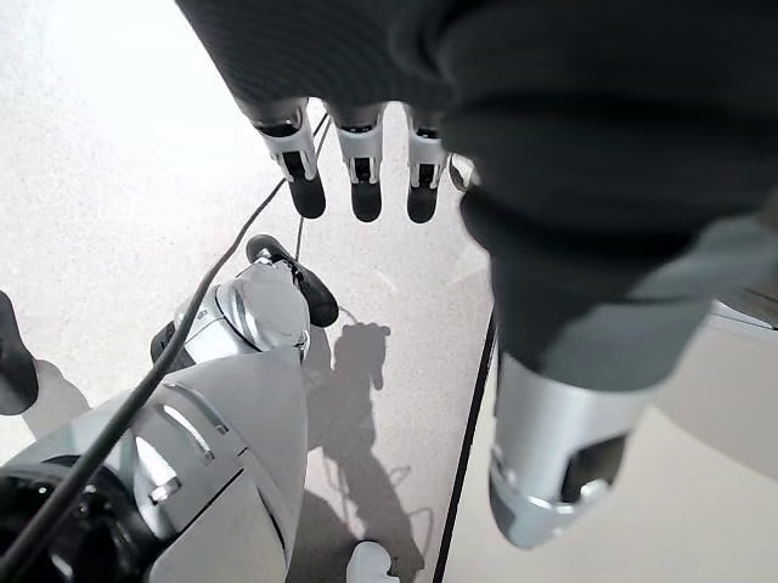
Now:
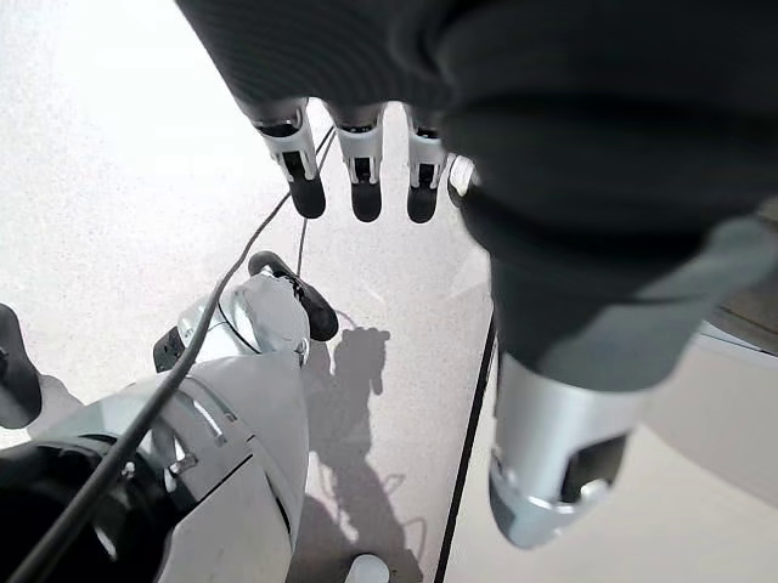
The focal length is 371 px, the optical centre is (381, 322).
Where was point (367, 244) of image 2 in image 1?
[368, 228]
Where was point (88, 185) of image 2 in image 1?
[81, 165]
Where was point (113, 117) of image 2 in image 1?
[106, 94]
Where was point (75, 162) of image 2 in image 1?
[68, 141]
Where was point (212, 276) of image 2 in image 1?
[208, 259]
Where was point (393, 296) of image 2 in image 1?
[394, 282]
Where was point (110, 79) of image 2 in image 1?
[102, 55]
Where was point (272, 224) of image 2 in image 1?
[271, 206]
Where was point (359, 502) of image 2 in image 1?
[363, 493]
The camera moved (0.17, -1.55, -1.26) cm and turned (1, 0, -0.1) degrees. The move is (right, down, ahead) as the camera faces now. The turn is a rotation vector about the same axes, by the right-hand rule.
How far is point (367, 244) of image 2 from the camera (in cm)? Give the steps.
Match in image 1: (368, 228)
Lens distortion: small
Corrected for the turn = (368, 228) rotated by (-1, 0, 0.1) degrees = (368, 235)
Disparity in y = 235 - 244 = -9 px, too small to triangulate
Depth by eye: about 74.3 cm
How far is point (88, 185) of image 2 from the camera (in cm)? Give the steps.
Match in image 1: (81, 165)
Lens distortion: too large to triangulate
Depth by eye: about 60.0 cm
